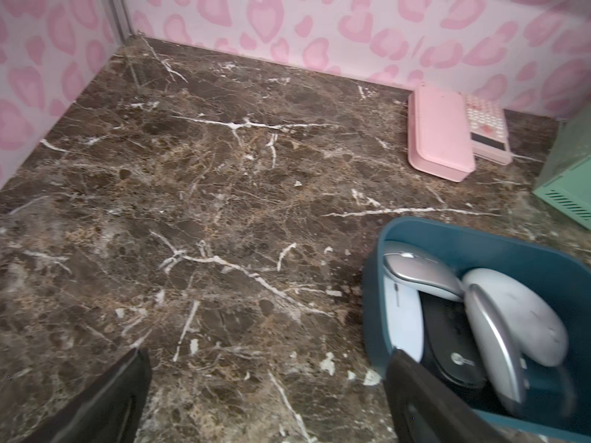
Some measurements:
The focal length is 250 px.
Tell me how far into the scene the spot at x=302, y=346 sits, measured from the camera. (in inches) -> 10.1 inches
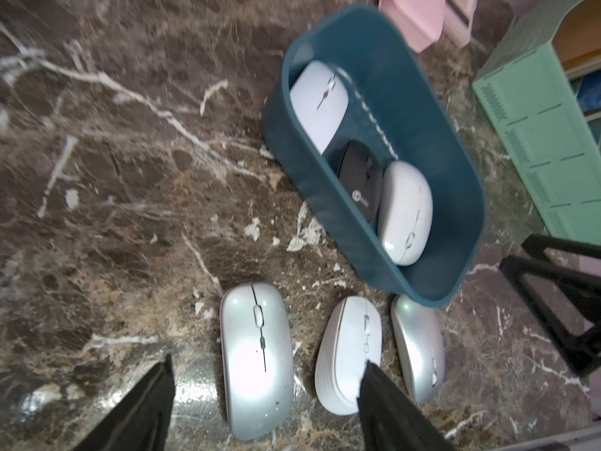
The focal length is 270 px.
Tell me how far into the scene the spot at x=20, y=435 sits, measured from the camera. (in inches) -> 5.3 inches
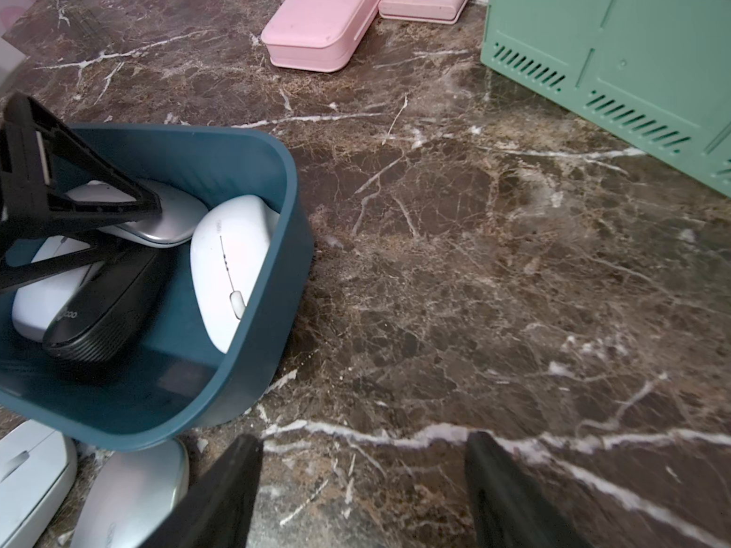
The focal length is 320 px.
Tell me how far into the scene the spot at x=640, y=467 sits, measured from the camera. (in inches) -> 5.8 inches
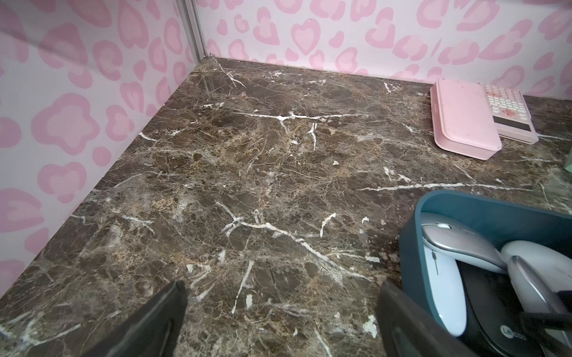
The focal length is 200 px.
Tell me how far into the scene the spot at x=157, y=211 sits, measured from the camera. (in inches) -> 11.4 inches
